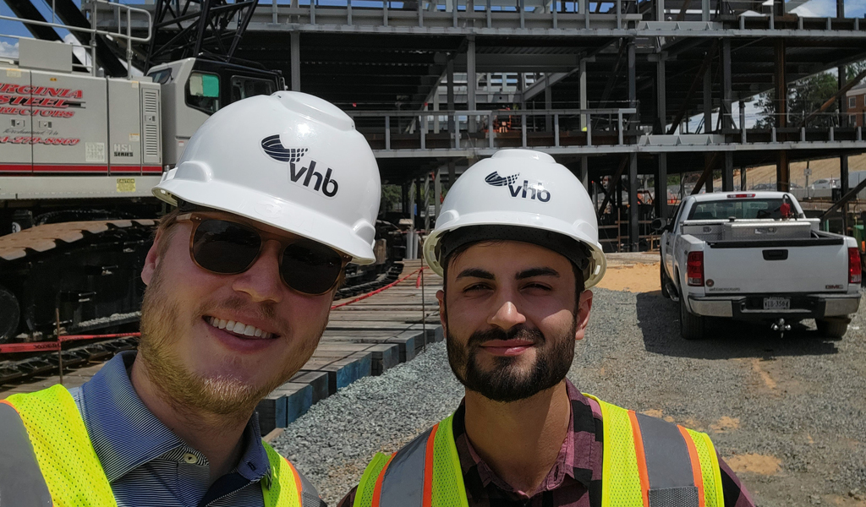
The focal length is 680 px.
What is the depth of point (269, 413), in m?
5.328
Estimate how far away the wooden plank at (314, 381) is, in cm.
610.9
